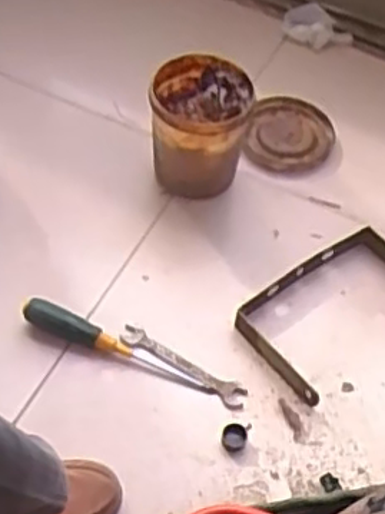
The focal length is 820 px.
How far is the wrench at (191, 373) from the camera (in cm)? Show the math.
Edges: (124, 327), (242, 402)
Actual size across the line of sight ≈ 15.8 cm
Apparent size = √((242 - 124)² + (402 - 327)²) = 140 px
Depth = focal length × actual size / apparent size = 820 × 15.8 / 140 = 92.5 cm
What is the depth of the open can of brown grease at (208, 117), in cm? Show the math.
Edges: (200, 53), (200, 200)
Actual size across the line of sight ≈ 18.2 cm
Apparent size = 200 - 53 = 147 px
Depth = focal length × actual size / apparent size = 820 × 18.2 / 147 = 101.5 cm
